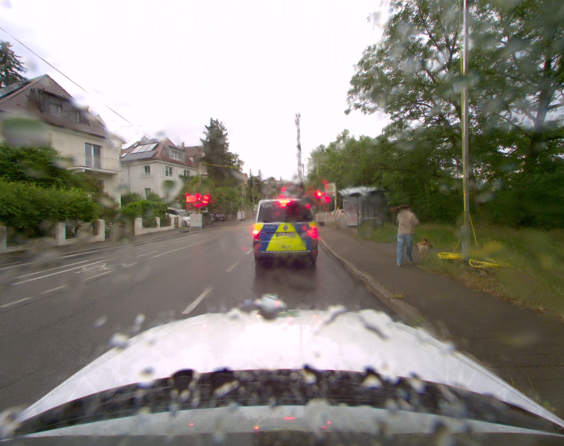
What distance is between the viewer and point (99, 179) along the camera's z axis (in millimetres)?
21974

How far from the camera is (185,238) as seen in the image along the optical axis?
15.5 m

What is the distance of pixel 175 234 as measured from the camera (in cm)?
1784

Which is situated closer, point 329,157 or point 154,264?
point 154,264

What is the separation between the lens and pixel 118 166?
23128 mm

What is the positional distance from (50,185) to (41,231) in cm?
426

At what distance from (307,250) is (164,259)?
4904 millimetres

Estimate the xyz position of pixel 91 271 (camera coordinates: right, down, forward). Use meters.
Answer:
(-5.12, 1.27, 6.85)

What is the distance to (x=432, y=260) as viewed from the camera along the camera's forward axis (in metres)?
5.71

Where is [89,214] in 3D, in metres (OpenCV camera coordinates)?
(-10.03, -0.46, 13.14)

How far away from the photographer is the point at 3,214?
9.10m

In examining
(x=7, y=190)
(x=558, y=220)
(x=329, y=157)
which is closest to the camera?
(x=7, y=190)

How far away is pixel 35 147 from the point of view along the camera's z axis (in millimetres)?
13780

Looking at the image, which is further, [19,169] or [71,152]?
[71,152]

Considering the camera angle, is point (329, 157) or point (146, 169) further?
point (146, 169)

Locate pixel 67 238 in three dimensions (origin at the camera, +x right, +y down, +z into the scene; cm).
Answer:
(-1022, 71, 1205)

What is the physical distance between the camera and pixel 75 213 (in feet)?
40.4

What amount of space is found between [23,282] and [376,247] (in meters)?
10.6

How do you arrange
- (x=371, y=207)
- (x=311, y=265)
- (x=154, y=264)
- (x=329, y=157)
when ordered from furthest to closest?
(x=329, y=157) > (x=371, y=207) > (x=154, y=264) > (x=311, y=265)

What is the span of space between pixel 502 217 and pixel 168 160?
3578 cm

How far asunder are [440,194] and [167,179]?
3247 cm

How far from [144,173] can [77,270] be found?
103ft

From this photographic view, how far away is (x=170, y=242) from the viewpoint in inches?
528
